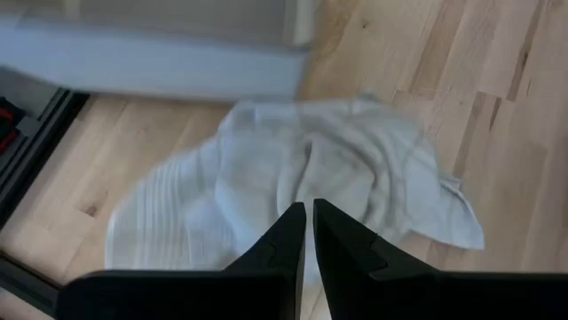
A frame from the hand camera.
Figure out whether the cloth located at <172, 228> lies left or right of the hand.
Left.
Is the cloth located at <172, 228> still farther away than 8.7 centimeters along the line the tool tip is pointing?
Yes.
